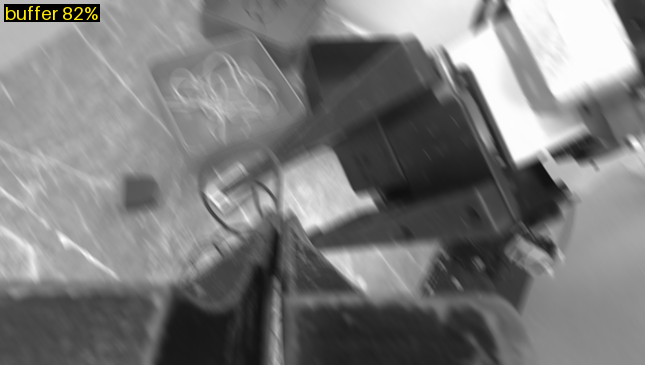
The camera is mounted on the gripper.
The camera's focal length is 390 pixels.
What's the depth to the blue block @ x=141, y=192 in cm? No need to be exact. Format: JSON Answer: {"result_cm": 51}
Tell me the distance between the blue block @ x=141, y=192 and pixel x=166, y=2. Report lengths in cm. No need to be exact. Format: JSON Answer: {"result_cm": 41}
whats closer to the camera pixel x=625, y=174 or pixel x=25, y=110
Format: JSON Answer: {"result": "pixel x=25, y=110"}
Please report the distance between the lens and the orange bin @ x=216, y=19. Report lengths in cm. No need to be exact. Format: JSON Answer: {"result_cm": 64}
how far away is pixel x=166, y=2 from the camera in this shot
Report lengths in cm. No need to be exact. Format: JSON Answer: {"result_cm": 71}
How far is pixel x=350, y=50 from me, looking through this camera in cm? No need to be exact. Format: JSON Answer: {"result_cm": 68}
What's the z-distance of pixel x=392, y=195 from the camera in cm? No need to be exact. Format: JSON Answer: {"result_cm": 22}
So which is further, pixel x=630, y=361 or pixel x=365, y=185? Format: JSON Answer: {"result": "pixel x=630, y=361"}
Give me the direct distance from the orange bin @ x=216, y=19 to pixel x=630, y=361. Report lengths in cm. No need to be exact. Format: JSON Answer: {"result_cm": 78}
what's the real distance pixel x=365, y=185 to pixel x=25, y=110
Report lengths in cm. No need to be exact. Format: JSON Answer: {"result_cm": 58}
